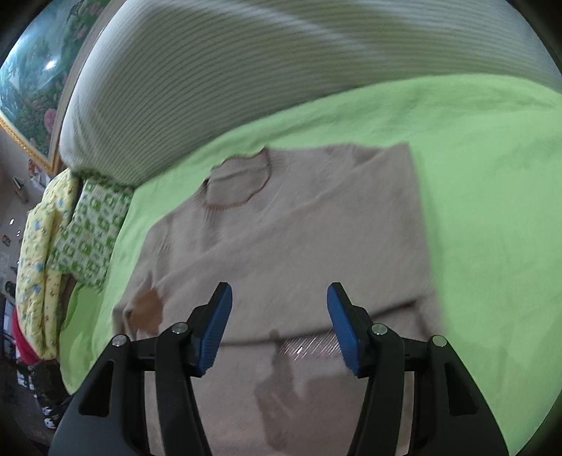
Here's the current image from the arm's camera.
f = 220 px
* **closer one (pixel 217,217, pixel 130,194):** pixel 217,217
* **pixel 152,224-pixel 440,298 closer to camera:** pixel 440,298
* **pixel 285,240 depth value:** 222 mm
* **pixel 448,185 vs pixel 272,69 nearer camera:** pixel 448,185
